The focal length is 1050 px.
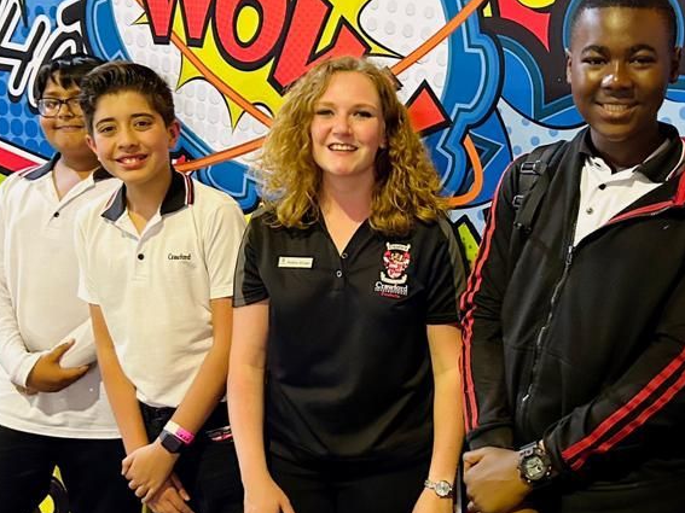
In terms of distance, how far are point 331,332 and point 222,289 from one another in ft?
1.18

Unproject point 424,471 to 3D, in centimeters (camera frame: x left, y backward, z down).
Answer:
(-16, -206, 42)

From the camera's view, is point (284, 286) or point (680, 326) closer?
point (680, 326)

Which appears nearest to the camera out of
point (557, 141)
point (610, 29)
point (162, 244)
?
point (610, 29)

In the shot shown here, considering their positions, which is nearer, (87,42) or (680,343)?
(680,343)

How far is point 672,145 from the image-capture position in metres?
1.67

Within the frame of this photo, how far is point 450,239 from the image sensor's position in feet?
6.59

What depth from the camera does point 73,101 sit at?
8.20ft

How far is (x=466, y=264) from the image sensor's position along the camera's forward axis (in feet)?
6.67

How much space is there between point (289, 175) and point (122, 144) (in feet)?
1.38

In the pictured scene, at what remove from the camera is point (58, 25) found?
2681mm

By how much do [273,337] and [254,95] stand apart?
62 centimetres

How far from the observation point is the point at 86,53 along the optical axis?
2.65 metres

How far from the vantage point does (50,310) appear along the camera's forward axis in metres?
2.56

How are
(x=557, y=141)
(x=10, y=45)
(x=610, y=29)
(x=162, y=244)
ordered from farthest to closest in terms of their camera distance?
(x=10, y=45) → (x=162, y=244) → (x=557, y=141) → (x=610, y=29)

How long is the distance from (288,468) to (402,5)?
961 mm

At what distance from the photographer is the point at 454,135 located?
2150mm

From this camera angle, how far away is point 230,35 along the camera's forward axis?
7.93 feet

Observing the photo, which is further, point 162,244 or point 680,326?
point 162,244

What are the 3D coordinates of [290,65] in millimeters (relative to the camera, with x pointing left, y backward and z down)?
(110, -2344, -420)

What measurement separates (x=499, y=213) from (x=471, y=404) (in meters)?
0.34

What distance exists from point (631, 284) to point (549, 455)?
307 millimetres

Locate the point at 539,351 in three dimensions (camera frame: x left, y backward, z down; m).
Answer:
(-0.33, -1.74, 0.16)
